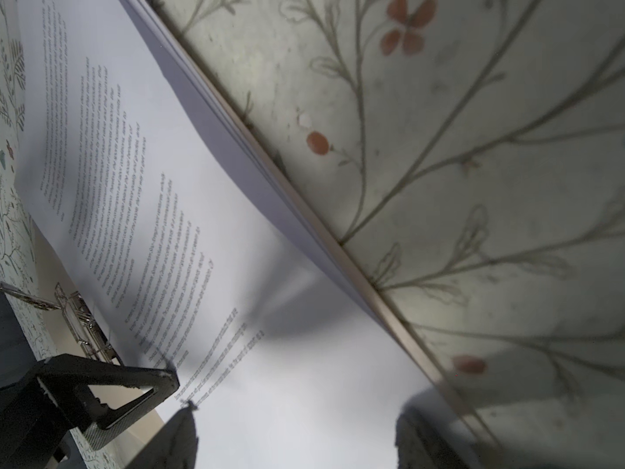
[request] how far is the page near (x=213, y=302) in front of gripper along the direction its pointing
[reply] 5.3cm more.
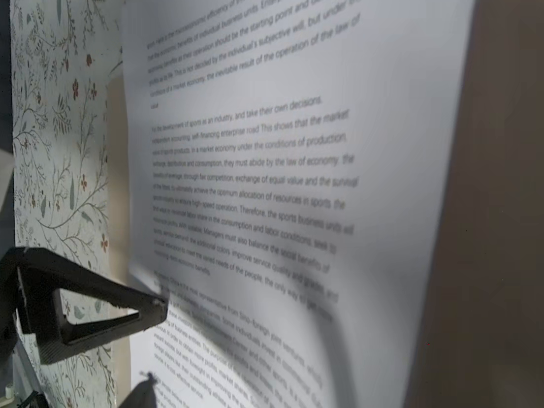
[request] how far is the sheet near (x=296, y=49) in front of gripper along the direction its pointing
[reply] 6.3cm more.
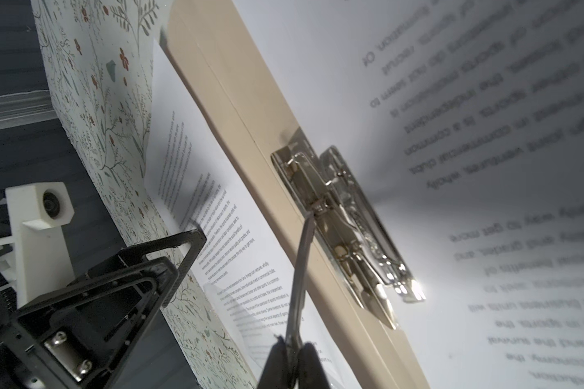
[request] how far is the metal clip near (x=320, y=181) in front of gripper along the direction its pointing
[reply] 5.9cm more.
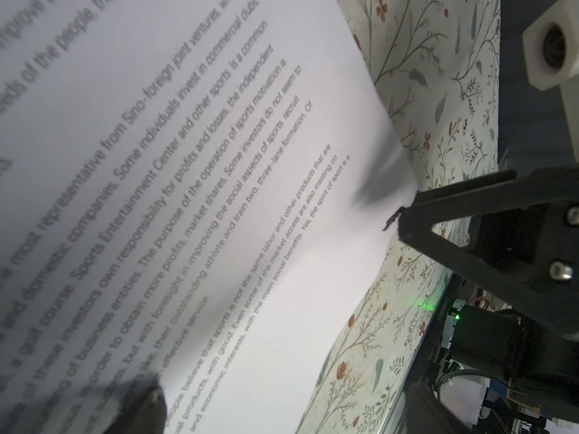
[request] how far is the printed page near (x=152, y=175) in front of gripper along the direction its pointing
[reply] 2.1cm more.
